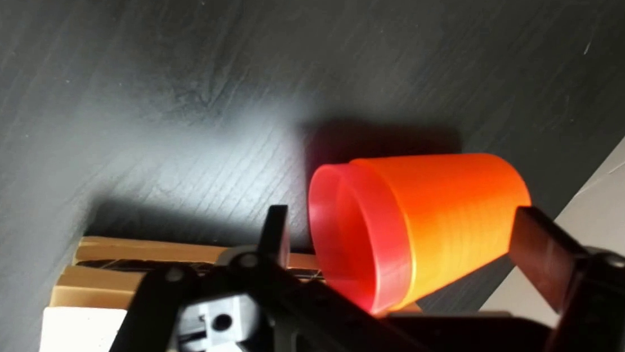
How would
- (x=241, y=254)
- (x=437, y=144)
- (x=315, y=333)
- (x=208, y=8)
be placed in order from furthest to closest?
(x=437, y=144), (x=208, y=8), (x=241, y=254), (x=315, y=333)

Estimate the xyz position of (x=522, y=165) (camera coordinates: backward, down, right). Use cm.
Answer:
(-27.8, -0.7, 14.3)

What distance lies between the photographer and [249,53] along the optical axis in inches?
8.04

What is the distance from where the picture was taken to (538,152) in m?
0.28

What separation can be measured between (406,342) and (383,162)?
5.38 inches

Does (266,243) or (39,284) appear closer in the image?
(266,243)

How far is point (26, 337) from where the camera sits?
224mm

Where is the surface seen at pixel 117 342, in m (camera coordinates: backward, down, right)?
(-0.085, 0.034, -0.040)

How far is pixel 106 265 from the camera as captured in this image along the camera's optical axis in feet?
0.65

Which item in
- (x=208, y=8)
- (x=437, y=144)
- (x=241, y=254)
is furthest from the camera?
(x=437, y=144)

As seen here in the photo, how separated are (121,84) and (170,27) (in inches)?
1.37

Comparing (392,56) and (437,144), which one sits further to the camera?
(437,144)

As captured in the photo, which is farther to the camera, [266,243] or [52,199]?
[52,199]

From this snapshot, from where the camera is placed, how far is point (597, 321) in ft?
0.27

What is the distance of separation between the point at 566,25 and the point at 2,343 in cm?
36.7

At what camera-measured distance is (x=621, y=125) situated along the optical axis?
11.39 inches

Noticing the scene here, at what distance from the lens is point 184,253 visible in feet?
0.72

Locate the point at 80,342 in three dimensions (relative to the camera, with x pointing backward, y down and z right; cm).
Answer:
(-17.8, 7.1, -9.9)

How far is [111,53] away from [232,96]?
0.06 m

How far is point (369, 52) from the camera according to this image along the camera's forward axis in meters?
0.22

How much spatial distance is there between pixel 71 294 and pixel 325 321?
13.6cm

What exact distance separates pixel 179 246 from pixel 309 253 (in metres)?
0.08

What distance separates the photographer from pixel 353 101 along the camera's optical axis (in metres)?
0.23
